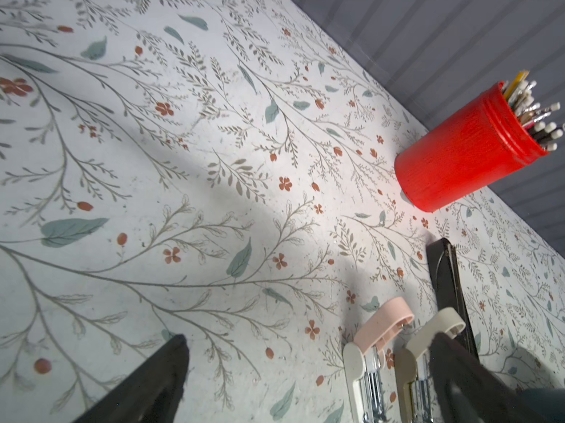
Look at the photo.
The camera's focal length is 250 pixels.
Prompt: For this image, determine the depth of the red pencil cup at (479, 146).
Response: The red pencil cup at (479, 146) sits about 29.2 cm away.

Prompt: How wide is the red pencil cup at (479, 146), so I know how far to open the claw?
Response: Probably around 9.6 cm.

